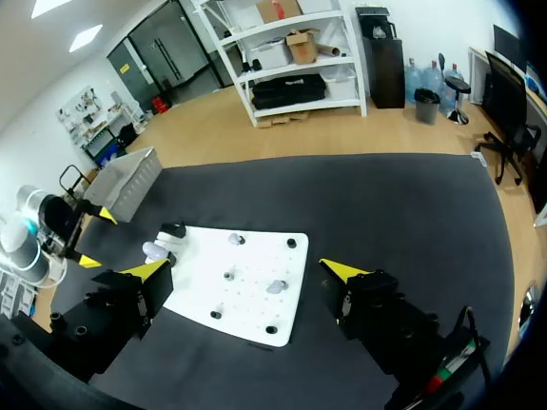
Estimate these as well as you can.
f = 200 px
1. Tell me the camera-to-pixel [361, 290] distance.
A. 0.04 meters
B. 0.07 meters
B
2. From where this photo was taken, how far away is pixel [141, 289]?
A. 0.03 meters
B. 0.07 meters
B
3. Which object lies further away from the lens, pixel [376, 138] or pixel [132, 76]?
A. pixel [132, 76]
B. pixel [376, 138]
A
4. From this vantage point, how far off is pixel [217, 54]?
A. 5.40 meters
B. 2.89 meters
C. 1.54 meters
B
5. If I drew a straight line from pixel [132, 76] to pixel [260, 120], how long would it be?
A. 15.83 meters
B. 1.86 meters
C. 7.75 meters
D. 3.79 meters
D
